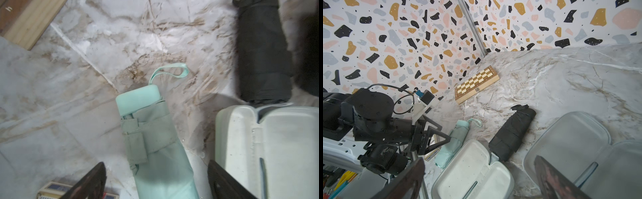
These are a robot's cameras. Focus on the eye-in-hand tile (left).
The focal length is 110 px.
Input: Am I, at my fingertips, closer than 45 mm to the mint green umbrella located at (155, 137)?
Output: Yes.
